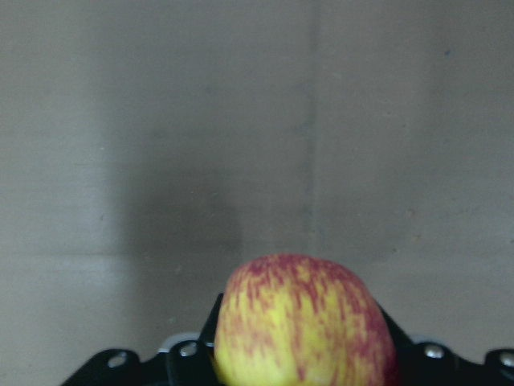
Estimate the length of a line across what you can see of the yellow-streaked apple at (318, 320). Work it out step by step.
Actual size ≈ 5.0 cm
Edge pixels: (218, 320), (384, 320)
Apparent size = 384 − 218 = 166 px
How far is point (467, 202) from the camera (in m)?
0.192
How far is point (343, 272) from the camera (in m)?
0.124
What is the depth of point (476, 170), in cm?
18.9
